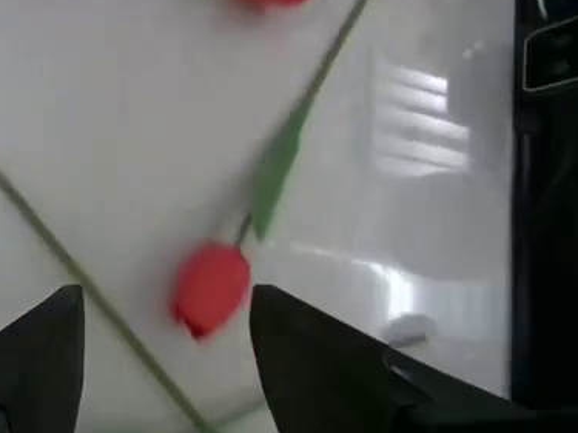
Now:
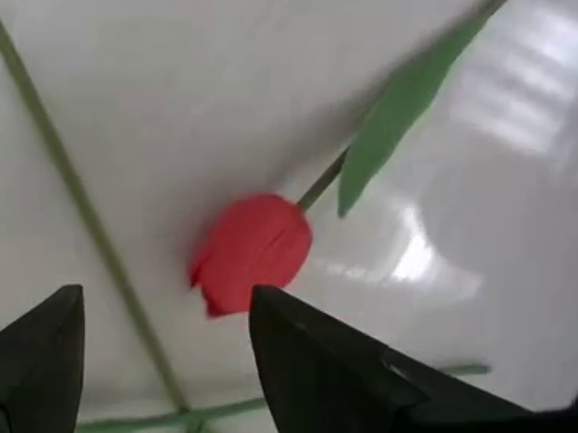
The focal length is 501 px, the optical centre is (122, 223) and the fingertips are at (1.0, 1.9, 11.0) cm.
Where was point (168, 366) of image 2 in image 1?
[179, 392]
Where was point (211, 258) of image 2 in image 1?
[185, 294]
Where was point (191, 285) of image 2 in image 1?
[177, 321]
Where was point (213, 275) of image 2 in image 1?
[190, 307]
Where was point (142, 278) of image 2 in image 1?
[138, 324]
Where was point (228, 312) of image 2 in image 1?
[208, 328]
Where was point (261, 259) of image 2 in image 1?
[219, 284]
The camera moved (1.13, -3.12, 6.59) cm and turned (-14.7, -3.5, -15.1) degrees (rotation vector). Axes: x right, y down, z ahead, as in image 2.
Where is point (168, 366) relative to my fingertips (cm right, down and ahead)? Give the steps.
Same point in image 1: (179, 392)
Lens distortion: small
With the camera's turn undone = (179, 392) rotated by (14.7, 3.5, 15.1) degrees = (179, 272)
Shift in y = 272 − 366 = -94 px
Pixels from centre = 272 − 223 = 49 px
Depth = (focal length × move down − pixels from centre × move ahead) ÷ shift = (501 × (-3.12) − 49 × 6.59) ÷ (-94) = (-1563.12 − 322.91) ÷ (-94) = -1886.03 ÷ (-94) = 20.1 cm
Right of the camera = (x − centre x) × depth ÷ focal length = (168 − 122) × 20.1 ÷ 501 = 1.8 cm
Down from the camera = (y − centre y) × depth ÷ focal length = (366 − 223) × 20.1 ÷ 501 = 5.7 cm
From the fingertips = (right, down, depth) − fingertips = (1.8, 5.7, 20.1) − (1.0, 1.9, 11.0) = (0.8, 3.8, 9.1) cm
Between the fingers? no
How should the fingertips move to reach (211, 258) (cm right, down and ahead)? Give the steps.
Same point in image 1: (185, 294)
Lens distortion: small
With the camera's turn undone = (185, 294) rotated by (14.7, 3.5, 15.1) degrees = (212, 184)
Shift in y = 184 − 258 = -74 px
Pixels from centre = 184 − 223 = -39 px
Depth = (focal length × move down − pixels from centre × move ahead) ÷ shift = (501 × (-3.12) − (-39) × 6.59) ÷ (-74) = (-1563.12 − (-257.01)) ÷ (-74) = -1306.11 ÷ (-74) = 17.7 cm
Right of the camera = (x − centre x) × depth ÷ focal length = (211 − 122) × 17.7 ÷ 501 = 3.1 cm
Down from the camera = (y − centre y) × depth ÷ focal length = (258 − 223) × 17.7 ÷ 501 = 1.2 cm
From the fingertips = (right, down, depth) − fingertips = (3.1, 1.2, 17.7) − (1.0, 1.9, 11.0) = (2.1, -0.7, 6.7) cm
Between the fingers? no
